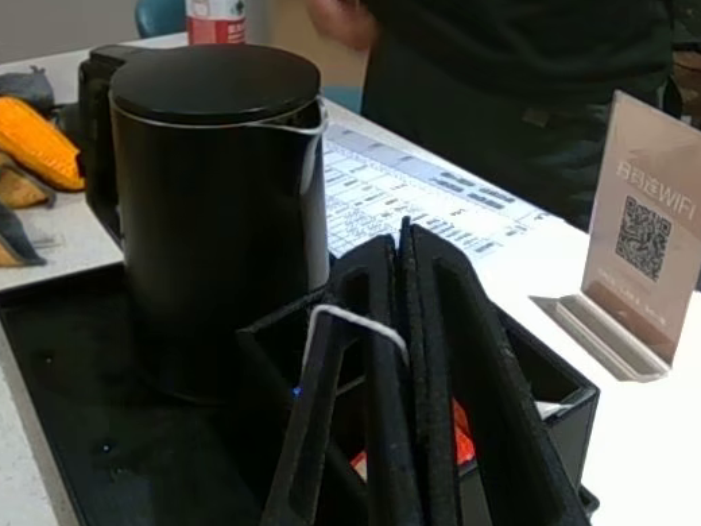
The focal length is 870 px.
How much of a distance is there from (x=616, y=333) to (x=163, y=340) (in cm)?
30.2

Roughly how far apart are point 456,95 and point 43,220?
0.450m

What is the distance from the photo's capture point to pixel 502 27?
88.4 centimetres

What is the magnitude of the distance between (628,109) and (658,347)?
0.152 m

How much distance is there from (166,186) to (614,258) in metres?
0.305

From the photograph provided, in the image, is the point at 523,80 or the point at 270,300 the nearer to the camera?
the point at 270,300

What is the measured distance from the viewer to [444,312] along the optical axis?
11.4 centimetres

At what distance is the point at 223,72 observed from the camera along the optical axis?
505mm

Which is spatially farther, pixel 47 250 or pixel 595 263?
pixel 47 250

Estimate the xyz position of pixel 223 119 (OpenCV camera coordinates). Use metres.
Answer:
(-0.067, -0.074, 0.453)

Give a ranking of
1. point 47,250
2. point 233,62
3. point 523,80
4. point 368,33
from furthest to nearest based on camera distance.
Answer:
point 368,33 → point 523,80 → point 47,250 → point 233,62

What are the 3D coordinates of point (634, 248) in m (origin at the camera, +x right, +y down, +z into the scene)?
(0.184, -0.009, 0.569)

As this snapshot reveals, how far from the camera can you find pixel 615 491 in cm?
47.7

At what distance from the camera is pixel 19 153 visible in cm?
82.7

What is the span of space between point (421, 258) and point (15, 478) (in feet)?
1.441

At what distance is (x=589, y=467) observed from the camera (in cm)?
49.3

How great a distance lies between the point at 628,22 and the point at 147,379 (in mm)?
617

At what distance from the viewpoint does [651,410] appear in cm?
53.5

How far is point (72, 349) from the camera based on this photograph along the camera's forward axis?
0.590 m

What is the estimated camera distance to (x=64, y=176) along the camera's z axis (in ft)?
2.659

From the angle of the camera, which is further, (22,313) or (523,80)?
(523,80)

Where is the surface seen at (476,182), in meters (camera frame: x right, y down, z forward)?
(0.115, -0.074, 0.807)

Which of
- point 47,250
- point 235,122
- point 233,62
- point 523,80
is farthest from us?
point 523,80
